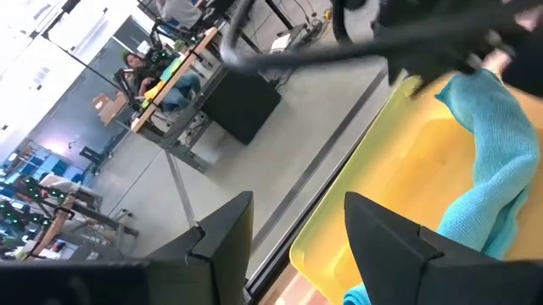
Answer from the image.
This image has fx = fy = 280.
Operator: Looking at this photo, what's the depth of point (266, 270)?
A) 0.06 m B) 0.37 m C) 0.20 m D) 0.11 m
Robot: B
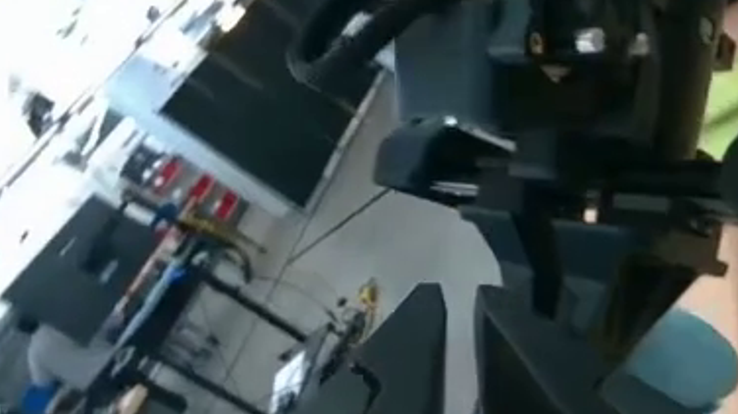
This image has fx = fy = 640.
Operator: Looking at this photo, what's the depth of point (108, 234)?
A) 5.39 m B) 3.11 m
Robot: B
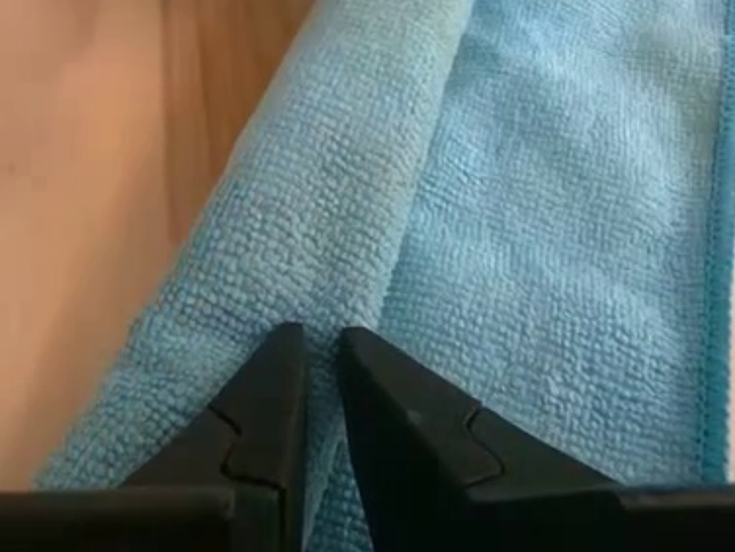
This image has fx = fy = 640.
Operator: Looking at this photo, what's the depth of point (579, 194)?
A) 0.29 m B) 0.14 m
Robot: B
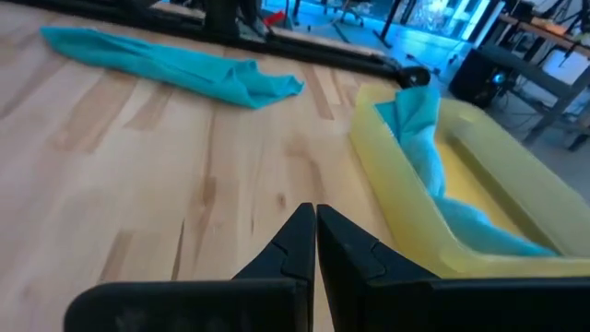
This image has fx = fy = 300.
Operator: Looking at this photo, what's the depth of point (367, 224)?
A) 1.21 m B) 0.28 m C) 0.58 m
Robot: B
